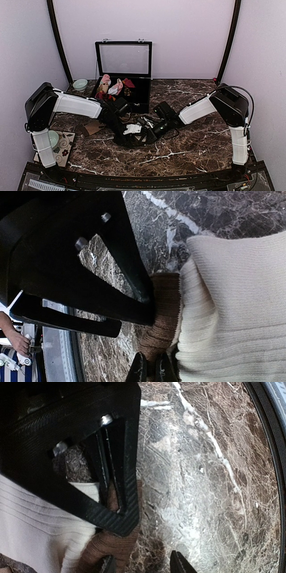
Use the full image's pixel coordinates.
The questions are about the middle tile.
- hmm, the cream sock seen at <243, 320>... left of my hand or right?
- Right
